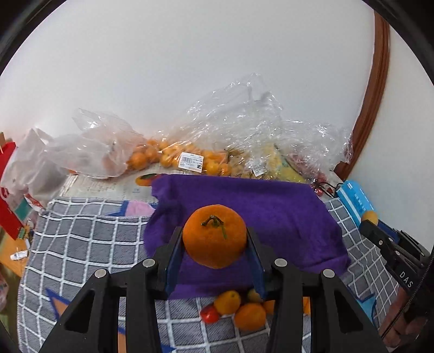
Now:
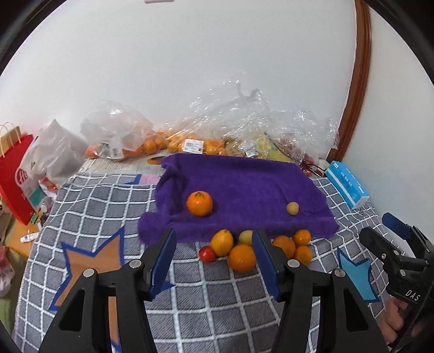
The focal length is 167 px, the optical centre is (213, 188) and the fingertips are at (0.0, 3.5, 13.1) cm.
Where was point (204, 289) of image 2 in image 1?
[207, 351]
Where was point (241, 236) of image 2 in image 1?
[250, 294]
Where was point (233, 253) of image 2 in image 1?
[240, 313]
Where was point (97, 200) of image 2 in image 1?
[78, 238]
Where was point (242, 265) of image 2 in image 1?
[250, 325]
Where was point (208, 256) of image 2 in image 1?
[211, 319]
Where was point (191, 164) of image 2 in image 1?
[188, 188]
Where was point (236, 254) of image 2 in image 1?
[243, 313]
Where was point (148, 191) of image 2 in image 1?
[136, 226]
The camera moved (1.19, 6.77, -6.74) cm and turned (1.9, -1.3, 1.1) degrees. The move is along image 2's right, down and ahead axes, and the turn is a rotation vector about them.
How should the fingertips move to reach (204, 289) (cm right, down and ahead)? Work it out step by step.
Match in image 1: (207, 351)
Lens distortion: too large to triangulate
Estimated depth ≈ 18.8 cm
Right of the camera ≈ -1.3 cm
Down from the camera ≈ 13.1 cm
From the fingertips = (right, down, depth) - fingertips = (-1.3, 13.1, 18.8) - (0.0, 3.5, 13.1) = (-1.3, 9.6, 5.7) cm
Would closing now pinch that exact spot? no
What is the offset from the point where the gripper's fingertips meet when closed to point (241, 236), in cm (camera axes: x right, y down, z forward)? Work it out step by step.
Match in image 1: (250, 294)
Lens distortion: too large to triangulate
Estimated depth ≈ 23.9 cm
Right of the camera ≈ 4.1 cm
Down from the camera ≈ 7.0 cm
From the fingertips = (right, down, depth) - fingertips = (4.1, 7.0, 23.9) - (0.0, 3.5, 13.1) = (4.1, 3.5, 10.8) cm
Would closing now pinch that exact spot? no
